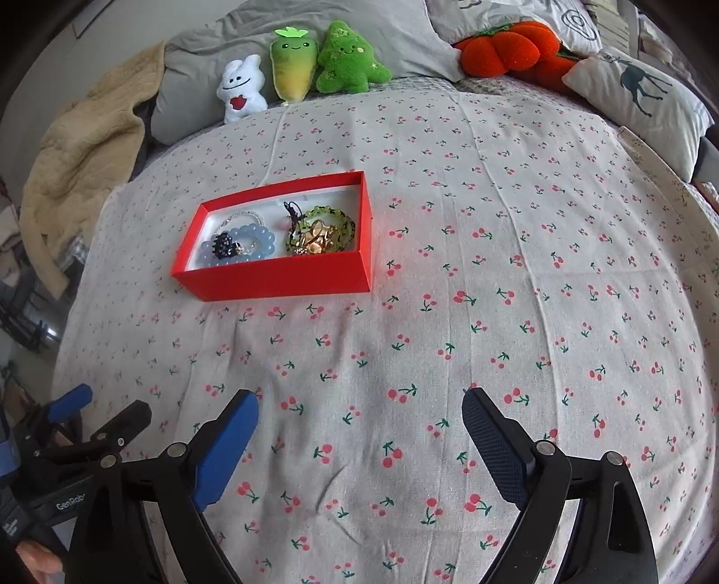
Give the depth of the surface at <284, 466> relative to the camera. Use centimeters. 16.6cm.
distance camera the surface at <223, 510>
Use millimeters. 147mm.
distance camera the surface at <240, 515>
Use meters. 0.145m.
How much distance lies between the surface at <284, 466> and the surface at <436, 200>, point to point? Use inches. 10.6in.
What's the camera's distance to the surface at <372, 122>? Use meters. 0.333m.
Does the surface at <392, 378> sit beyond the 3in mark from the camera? Yes.
